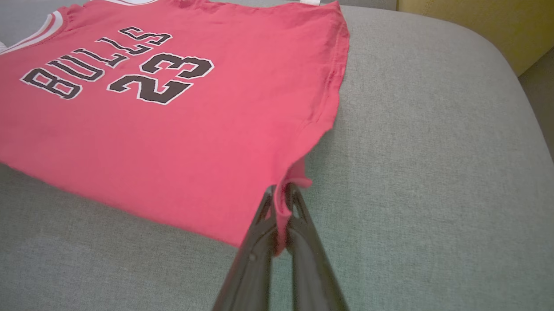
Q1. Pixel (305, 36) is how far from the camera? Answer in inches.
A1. Roughly 11in from the viewpoint.

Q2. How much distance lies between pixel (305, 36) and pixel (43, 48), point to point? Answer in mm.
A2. Roughly 318mm in a straight line.

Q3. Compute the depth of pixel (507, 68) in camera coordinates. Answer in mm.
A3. Depth: 300mm.

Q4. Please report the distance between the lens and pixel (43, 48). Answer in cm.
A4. Close to 26cm.

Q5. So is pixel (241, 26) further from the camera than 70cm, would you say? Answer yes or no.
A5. No

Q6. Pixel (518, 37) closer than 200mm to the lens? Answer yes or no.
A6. No

